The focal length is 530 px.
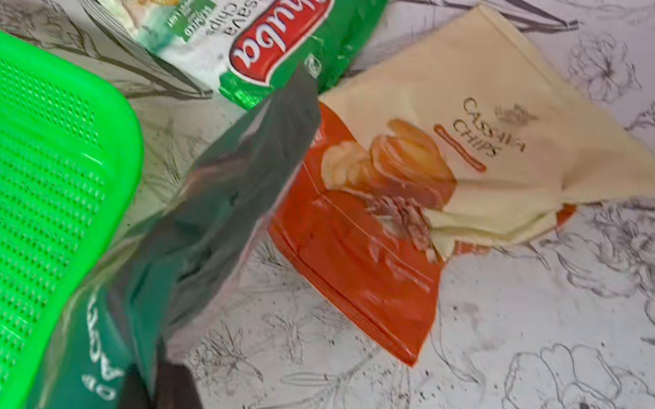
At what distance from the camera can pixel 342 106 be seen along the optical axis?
0.477 metres

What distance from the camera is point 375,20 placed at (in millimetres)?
519

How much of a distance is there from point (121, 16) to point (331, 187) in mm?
245

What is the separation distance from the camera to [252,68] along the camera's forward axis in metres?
0.480

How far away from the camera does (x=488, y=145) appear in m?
0.503

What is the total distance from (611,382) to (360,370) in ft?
0.560

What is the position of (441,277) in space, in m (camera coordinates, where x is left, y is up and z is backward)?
(-0.080, -0.048, -0.484)

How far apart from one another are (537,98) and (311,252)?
0.243 metres

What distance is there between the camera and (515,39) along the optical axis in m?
0.542

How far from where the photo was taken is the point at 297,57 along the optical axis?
487mm

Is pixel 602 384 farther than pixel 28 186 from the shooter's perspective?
Yes

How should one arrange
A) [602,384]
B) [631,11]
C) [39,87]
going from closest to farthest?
1. [39,87]
2. [602,384]
3. [631,11]

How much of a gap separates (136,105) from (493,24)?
1.120 feet

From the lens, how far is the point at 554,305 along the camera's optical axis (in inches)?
19.36

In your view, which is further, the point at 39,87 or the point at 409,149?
the point at 409,149

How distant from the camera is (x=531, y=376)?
0.475 metres

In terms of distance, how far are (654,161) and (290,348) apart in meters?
0.327

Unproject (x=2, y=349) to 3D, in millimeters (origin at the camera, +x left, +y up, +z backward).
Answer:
(261, -114, -404)

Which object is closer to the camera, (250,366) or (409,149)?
(250,366)

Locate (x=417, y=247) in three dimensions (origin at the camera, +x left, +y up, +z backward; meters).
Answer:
(-0.060, -0.026, -0.455)

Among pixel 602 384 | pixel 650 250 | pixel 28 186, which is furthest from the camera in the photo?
pixel 650 250

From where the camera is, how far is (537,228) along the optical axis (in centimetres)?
48.2

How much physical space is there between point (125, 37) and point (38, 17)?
0.331ft
